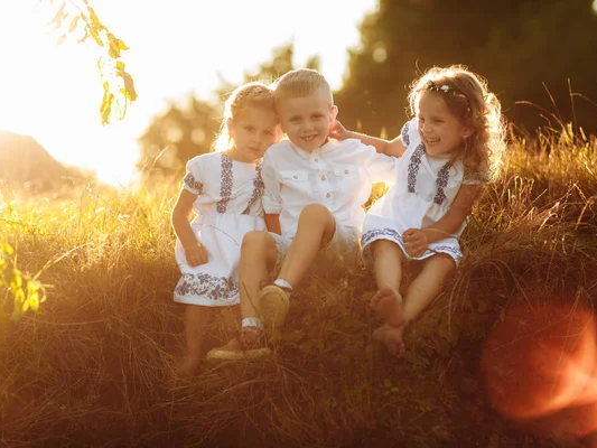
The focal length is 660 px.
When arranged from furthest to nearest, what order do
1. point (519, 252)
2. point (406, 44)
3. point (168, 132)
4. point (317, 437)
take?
point (168, 132) → point (406, 44) → point (519, 252) → point (317, 437)

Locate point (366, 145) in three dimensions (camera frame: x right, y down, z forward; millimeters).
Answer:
(398, -460, 3853)

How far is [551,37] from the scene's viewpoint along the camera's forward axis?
38.4 feet

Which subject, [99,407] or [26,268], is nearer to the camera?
[99,407]

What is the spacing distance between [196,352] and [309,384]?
2.25ft

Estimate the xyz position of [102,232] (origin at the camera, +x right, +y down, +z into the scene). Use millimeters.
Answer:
(-1194, 51, 4022)

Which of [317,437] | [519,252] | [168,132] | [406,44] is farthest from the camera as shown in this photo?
[168,132]

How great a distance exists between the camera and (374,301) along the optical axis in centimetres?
277

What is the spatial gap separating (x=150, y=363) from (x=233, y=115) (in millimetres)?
1395

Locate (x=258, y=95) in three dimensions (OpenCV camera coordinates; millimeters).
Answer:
(-218, -694, 3577)

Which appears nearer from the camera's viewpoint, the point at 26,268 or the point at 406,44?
the point at 26,268

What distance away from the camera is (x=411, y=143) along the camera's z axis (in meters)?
3.67

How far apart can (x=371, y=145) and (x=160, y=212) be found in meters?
1.48

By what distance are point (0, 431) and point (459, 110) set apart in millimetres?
2707

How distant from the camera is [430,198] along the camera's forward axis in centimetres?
357

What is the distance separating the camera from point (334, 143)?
374 cm

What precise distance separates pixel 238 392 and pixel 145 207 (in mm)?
1941

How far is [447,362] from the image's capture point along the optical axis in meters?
3.01

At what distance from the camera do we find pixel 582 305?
3133 millimetres

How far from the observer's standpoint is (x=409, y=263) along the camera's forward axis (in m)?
3.39

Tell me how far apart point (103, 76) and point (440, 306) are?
1826 mm

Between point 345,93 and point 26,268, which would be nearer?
point 26,268

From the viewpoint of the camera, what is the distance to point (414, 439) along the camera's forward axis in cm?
273
